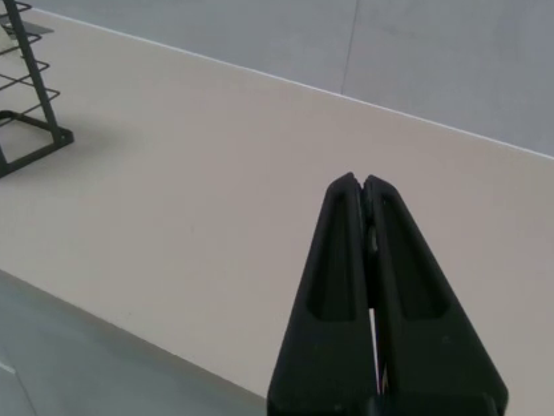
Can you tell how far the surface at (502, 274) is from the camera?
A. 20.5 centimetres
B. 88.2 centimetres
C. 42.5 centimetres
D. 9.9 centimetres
C
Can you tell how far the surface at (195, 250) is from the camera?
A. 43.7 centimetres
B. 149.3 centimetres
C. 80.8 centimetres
A
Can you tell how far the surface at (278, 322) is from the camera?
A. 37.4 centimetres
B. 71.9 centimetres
A
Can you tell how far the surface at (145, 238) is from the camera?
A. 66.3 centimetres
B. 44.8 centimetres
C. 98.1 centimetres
B
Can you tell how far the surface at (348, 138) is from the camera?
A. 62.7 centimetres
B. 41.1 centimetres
A
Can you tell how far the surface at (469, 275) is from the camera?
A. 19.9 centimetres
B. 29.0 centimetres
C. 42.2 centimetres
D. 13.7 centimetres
C
